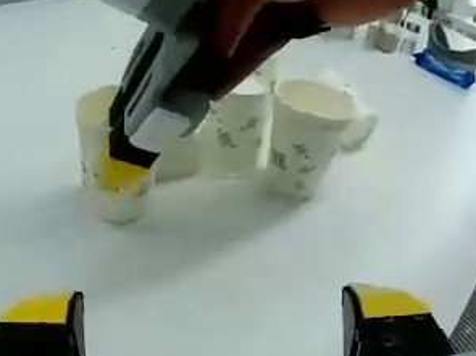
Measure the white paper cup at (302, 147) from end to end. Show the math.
Real size ≈ 10.8 cm
Opposite edges: (289, 195), (321, 83)
Size in pixels = sqrt((321 - 289)^2 + (195 - 83)^2) = 116 px
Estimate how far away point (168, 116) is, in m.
0.16
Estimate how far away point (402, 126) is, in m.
0.46
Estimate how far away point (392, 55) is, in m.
0.79
